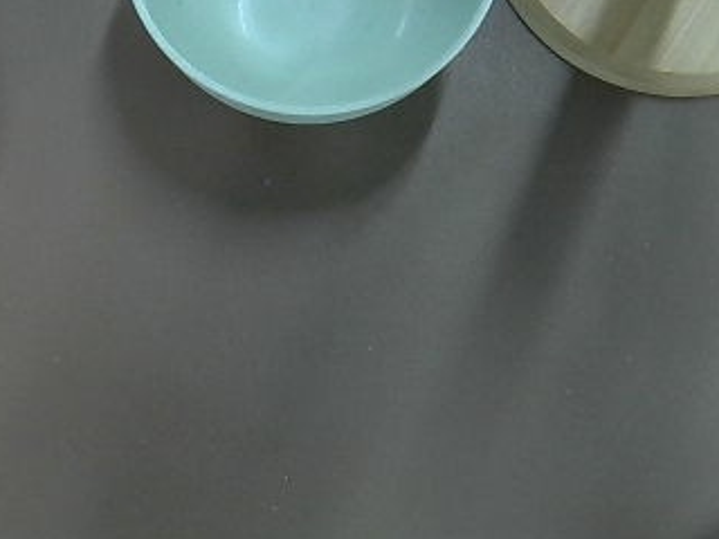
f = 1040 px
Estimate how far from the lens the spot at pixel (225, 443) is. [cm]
About 38.9 centimeters.
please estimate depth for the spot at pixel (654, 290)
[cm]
About 41.1 centimeters.
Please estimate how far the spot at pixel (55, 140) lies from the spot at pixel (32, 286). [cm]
About 6.0 centimeters.
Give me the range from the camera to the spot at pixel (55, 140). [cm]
About 40.9 centimeters.
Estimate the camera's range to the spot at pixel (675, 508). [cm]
About 39.5 centimeters.
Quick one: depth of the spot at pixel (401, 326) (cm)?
About 40.2 centimeters.
